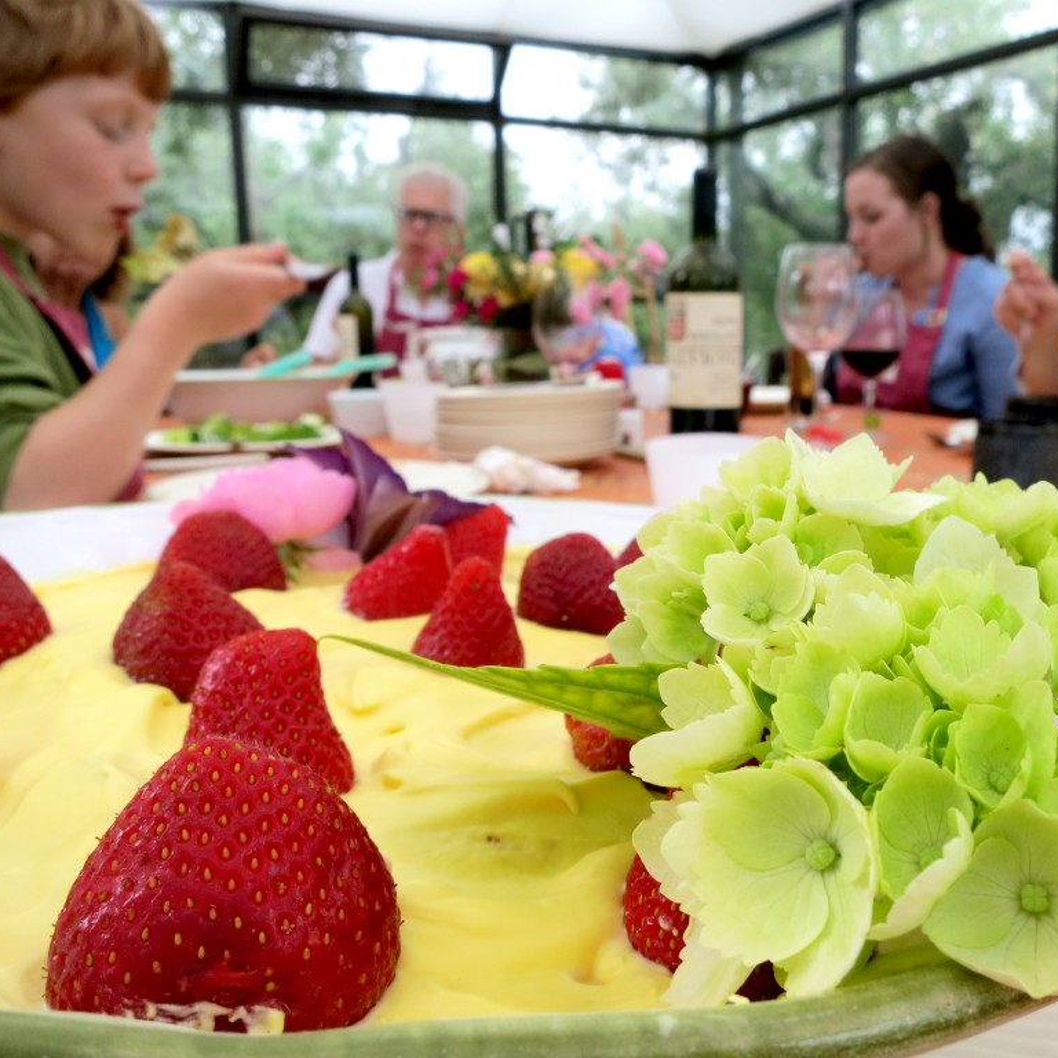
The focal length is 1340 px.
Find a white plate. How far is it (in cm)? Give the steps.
Location: (405, 469)
Endpoints: (145, 491), (486, 477)
Apparent span = √((486 - 145)² + (491 - 477)²) = 341 px
Actual span ≈ 28.5 cm
Depth = focal length · actual span / apparent span = 1340 · 28.5 / 341 = 112.0 cm
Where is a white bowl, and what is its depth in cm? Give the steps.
Location: (250, 396)
Endpoints: (170, 397), (349, 385)
Apparent span = √((349 - 170)² + (397 - 385)²) = 179 px
Actual span ≈ 22.8 cm
Depth = focal length · actual span / apparent span = 1340 · 22.8 / 179 = 170.7 cm
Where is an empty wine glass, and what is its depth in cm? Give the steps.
Location: (817, 303)
Endpoints: (817, 243), (817, 419)
Apparent span = 419 - 243 = 176 px
Actual span ≈ 20.7 cm
Depth = focal length · actual span / apparent span = 1340 · 20.7 / 176 = 157.6 cm
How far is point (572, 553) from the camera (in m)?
0.83
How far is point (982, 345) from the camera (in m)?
2.35
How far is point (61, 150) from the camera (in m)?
1.35
